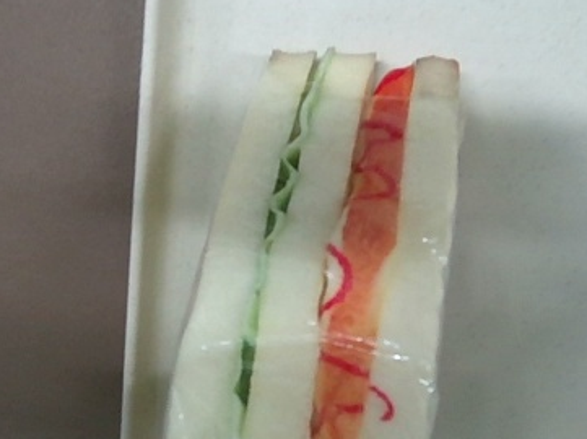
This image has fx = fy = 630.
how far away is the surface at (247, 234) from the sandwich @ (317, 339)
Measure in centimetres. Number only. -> 2.8
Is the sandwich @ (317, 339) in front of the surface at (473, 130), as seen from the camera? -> Yes
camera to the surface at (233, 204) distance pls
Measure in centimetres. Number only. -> 13.7
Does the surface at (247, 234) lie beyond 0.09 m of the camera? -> Yes
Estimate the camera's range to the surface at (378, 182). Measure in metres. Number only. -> 0.137
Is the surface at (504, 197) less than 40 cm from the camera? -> Yes
